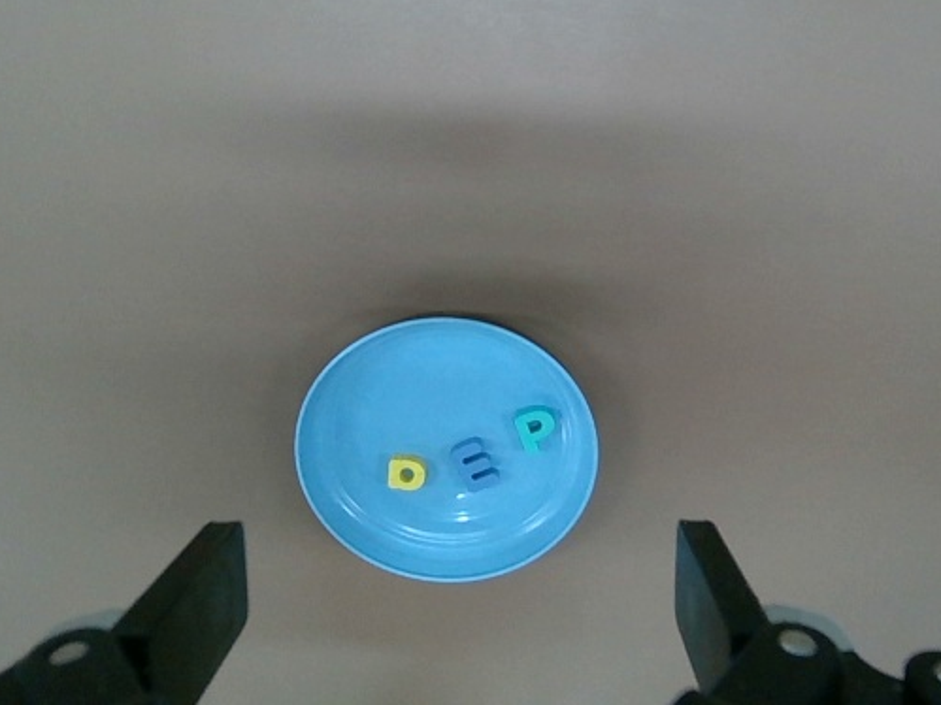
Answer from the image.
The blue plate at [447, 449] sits 34.3 centimeters from the gripper's fingertips.
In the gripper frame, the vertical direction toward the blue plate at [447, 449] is down.
